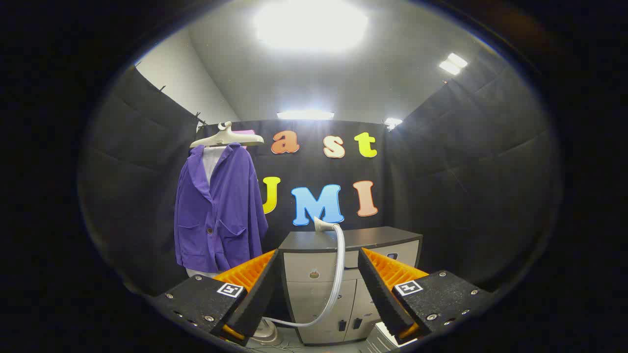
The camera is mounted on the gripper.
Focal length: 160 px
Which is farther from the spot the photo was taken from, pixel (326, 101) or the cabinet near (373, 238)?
Pixel (326, 101)
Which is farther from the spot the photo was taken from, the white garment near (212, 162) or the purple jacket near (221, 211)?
The white garment
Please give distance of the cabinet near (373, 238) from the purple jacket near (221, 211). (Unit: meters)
0.566 meters
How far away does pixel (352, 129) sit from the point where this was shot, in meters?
1.372 meters
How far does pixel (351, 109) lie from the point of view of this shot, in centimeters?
298.7 centimeters
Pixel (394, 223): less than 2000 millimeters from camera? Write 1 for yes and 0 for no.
1
